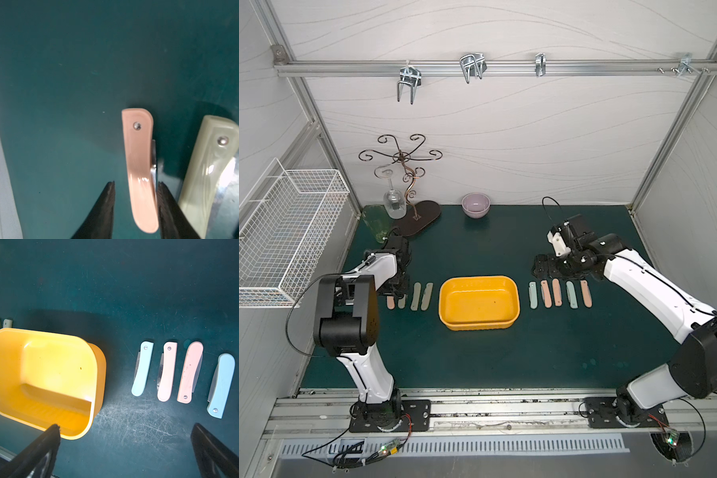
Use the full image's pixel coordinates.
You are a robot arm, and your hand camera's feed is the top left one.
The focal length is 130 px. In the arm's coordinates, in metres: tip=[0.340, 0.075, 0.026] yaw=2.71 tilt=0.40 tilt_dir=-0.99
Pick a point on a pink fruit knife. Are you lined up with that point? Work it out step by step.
Pink fruit knife: at (140, 176)
Where the gripper would land: (139, 186)
Error right in the image ≈ 0.001 m
Error up in the image ≈ 0.008 m
Image right, in the arm's axes = (cos(yaw), sin(yaw)) = (cos(2.71), sin(2.71)) = (-0.908, 0.418)
Image up, in the arm's axes = (-sin(yaw), cos(yaw)) = (-0.418, -0.908)
Move = error right × image right + error up × image up = 0.001 × (-0.908, 0.418) + 0.008 × (-0.418, -0.908) = (-0.004, -0.007) m
Goal = tip + move = (0.340, 0.075) + (-0.004, -0.007) = (0.336, 0.068) m
Distance to move = √((-0.004)² + (-0.007)²) = 0.008 m
Lined up (within 0.02 m)? 0.008 < 0.02, so yes
